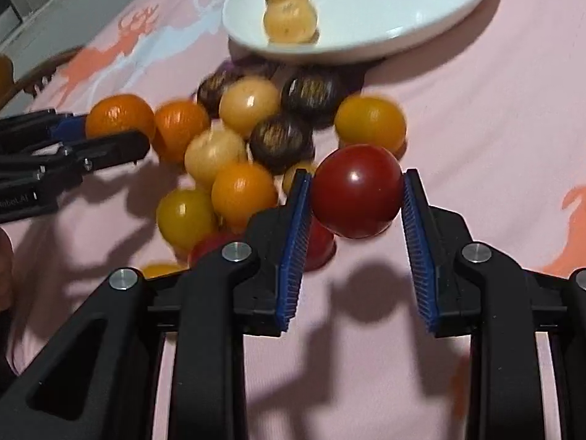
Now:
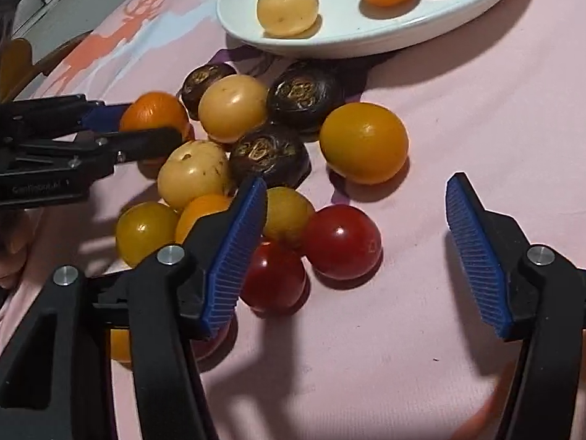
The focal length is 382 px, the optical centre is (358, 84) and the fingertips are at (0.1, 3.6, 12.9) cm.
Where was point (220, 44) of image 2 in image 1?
[225, 55]
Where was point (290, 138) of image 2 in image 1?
[300, 130]
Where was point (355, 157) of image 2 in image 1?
[366, 136]
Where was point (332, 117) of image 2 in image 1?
[343, 108]
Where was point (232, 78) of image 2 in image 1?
[247, 82]
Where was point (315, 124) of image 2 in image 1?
[328, 115]
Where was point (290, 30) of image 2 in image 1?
[295, 40]
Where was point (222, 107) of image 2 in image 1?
[242, 106]
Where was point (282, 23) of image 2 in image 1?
[287, 34]
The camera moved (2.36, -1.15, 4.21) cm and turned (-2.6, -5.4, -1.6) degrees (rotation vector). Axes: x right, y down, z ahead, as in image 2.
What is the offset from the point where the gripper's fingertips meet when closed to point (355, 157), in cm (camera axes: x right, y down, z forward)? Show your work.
Same point in image 1: (366, 136)
Lens distortion: small
With the camera's turn undone = (366, 136) rotated by (2.6, 5.4, 1.6) degrees = (401, 119)
Parallax in x = 401 - 355 = 46 px
Pixels from centre = 401 - 358 = 43 px
Depth = (focal length · move right - pixels from centre · move ahead) / parallax = (382 · 2.36 - 43 · 4.21) / 46 = (901.52 - 181.03) / 46 = 720.49 / 46 = 15.7 cm
Right of the camera = (x - centre x) · depth / focal length = (355 - 358) · 15.7 / 382 = -0.1 cm
Down from the camera = (y - centre y) · depth / focal length = (157 - 84) · 15.7 / 382 = 3.0 cm
Offset = (right, down, depth) - fingertips = (-0.1, 3.0, 15.7) - (0.1, 3.6, 12.9) = (-0.2, -0.6, 2.8) cm
Between the fingers? no
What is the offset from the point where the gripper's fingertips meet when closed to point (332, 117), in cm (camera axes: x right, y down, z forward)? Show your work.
Same point in image 1: (343, 108)
Lens distortion: small
With the camera's turn undone = (343, 108) rotated by (2.6, 5.4, 1.6) degrees = (379, 91)
Parallax in x = 379 - 332 = 47 px
Pixels from centre = 379 - 358 = 21 px
Depth = (focal length · move right - pixels from centre · move ahead) / parallax = (382 · 2.36 - 21 · 4.21) / 47 = (901.52 - 88.41) / 47 = 813.11 / 47 = 17.3 cm
Right of the camera = (x - centre x) · depth / focal length = (332 - 358) · 17.3 / 382 = -1.2 cm
Down from the camera = (y - centre y) · depth / focal length = (117 - 84) · 17.3 / 382 = 1.5 cm
Offset = (right, down, depth) - fingertips = (-1.2, 1.5, 17.3) - (0.1, 3.6, 12.9) = (-1.3, -2.1, 4.4) cm
Between the fingers? no
